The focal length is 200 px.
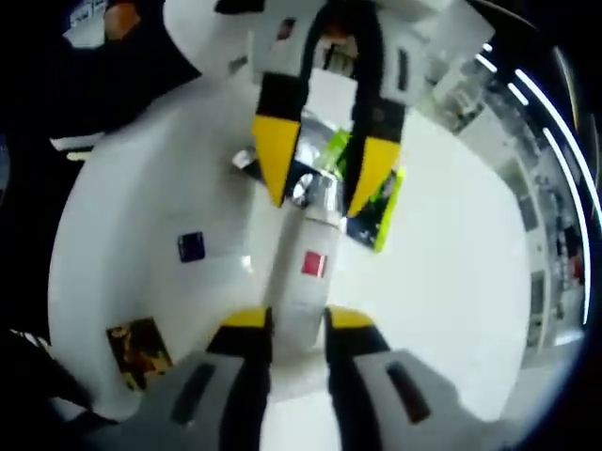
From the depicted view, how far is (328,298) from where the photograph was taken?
14.3cm

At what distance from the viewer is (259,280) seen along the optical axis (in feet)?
0.449

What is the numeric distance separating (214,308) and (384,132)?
0.496 feet

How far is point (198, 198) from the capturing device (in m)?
0.147

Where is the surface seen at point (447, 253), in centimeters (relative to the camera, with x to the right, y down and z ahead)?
(18.2, 3.7, 19.1)

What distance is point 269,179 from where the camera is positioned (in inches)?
3.62

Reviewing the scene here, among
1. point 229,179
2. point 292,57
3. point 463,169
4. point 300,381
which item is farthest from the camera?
point 463,169

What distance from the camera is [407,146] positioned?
24.0 centimetres

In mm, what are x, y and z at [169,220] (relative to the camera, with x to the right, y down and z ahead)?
(-104, -2, 134)

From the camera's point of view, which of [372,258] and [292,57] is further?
[372,258]

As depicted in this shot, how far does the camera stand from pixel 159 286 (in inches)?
4.55

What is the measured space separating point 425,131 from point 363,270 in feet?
0.990

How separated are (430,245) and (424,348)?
11.5 cm

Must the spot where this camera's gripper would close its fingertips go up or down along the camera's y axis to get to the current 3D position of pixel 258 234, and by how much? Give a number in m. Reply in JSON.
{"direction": "up", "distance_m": 0.047}

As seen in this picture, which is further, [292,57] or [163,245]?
[163,245]

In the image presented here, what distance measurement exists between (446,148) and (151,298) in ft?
1.566

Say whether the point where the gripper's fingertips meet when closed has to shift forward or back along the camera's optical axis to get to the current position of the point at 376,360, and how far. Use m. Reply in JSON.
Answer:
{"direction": "back", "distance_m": 0.075}

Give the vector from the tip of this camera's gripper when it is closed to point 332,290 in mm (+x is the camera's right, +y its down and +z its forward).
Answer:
(15, -2, 18)

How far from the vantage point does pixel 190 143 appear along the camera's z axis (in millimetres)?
162

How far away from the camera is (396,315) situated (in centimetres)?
15.0

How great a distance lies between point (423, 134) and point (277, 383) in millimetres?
397

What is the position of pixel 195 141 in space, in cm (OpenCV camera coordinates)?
(-10.4, -8.1, 16.4)

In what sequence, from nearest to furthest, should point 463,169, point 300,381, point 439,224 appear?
point 300,381
point 439,224
point 463,169

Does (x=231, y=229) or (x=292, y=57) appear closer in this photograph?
(x=292, y=57)

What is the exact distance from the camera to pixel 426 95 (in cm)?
215.8

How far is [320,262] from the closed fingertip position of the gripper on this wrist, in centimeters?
3.2

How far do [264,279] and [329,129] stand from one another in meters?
0.173
